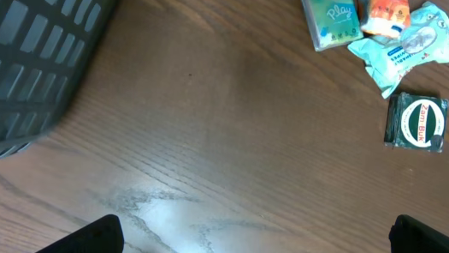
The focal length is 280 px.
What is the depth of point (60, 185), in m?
0.299
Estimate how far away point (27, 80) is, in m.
0.198
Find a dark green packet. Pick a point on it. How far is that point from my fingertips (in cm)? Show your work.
Where the fingertips would meet: at (251, 232), depth ≈ 9.5 cm
Dark green packet: at (416, 114), depth ≈ 32.2 cm
Forward = object depth - fingertip depth = 32.2 - 9.5 = 22.7 cm
Right of the fingertips ≈ 19.0 cm
Down from the fingertips ≈ -5.6 cm
Total distance = √(forward² + right² + down²) = √(22.7² + 19.0² + (-5.6)²) = 30.1 cm
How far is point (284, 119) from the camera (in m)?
0.327
